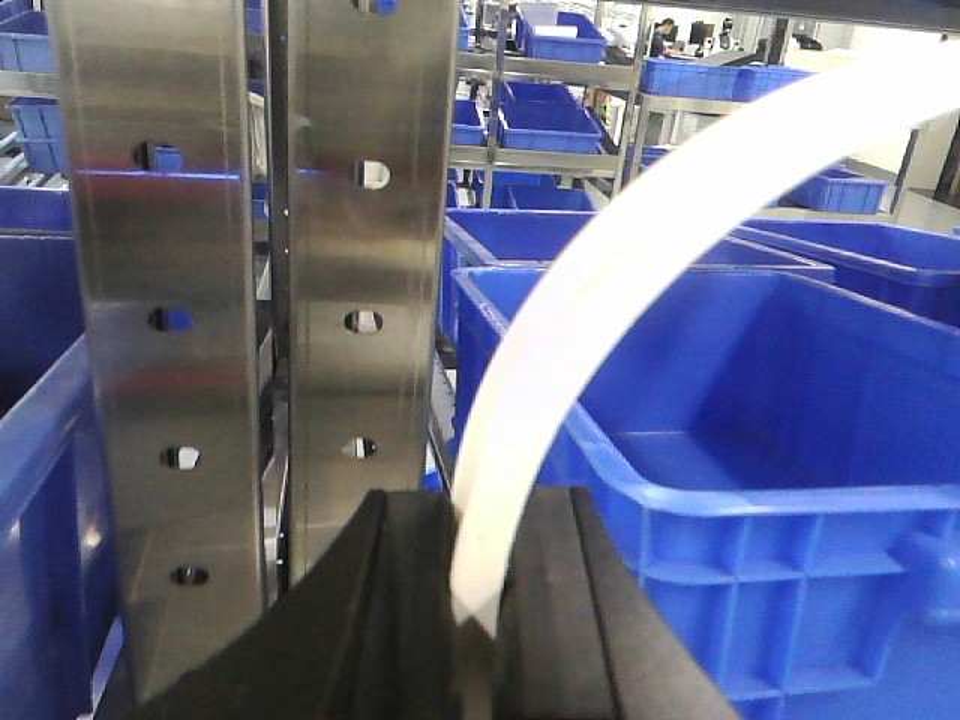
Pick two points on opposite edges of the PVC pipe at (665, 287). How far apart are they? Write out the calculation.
Actual span ≈ 7.6 cm
Opposite edges: (458, 521), (869, 58)
Span in pixels = √((869 − 458)² + (521 − 58)²) = 619 px
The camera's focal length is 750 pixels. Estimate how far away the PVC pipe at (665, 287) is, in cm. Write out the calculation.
Depth = focal length × actual span ÷ span in pixels = 750 × 7.6 ÷ 619 = 9.2 cm
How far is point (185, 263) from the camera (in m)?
0.216
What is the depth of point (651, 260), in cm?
9.0
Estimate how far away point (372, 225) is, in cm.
22.7
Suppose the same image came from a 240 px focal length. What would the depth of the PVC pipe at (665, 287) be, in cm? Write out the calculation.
Depth = focal length × actual span ÷ span in pixels = 240 × 7.6 ÷ 619 = 2.9 cm
